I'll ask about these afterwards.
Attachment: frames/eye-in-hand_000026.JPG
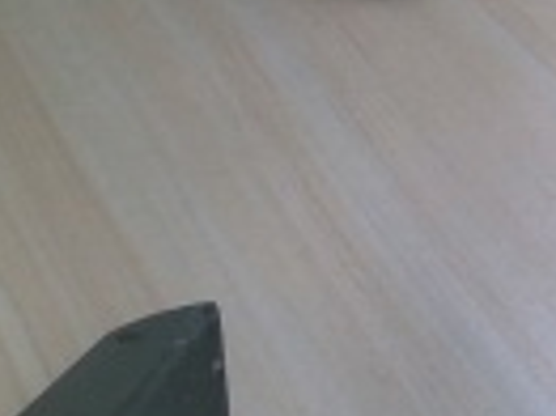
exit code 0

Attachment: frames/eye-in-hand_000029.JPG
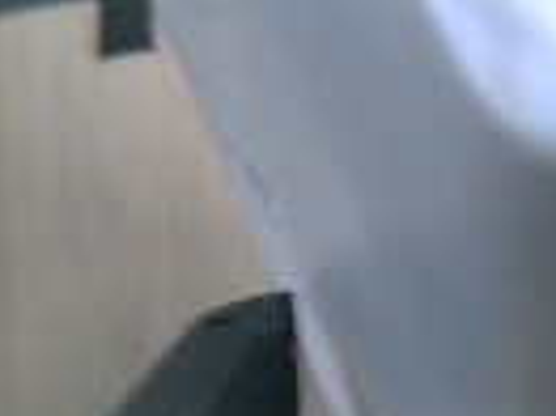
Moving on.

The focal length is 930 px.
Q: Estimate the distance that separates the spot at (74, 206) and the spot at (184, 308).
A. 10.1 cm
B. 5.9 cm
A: B.
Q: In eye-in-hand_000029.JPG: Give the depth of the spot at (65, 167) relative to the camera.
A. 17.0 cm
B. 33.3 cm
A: B.
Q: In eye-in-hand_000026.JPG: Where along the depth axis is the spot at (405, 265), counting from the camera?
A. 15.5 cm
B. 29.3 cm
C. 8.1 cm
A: A.
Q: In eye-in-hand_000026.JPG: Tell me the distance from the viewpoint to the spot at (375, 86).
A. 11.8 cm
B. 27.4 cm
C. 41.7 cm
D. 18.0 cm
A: D.
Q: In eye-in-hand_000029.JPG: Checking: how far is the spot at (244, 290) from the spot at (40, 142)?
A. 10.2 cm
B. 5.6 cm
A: A.
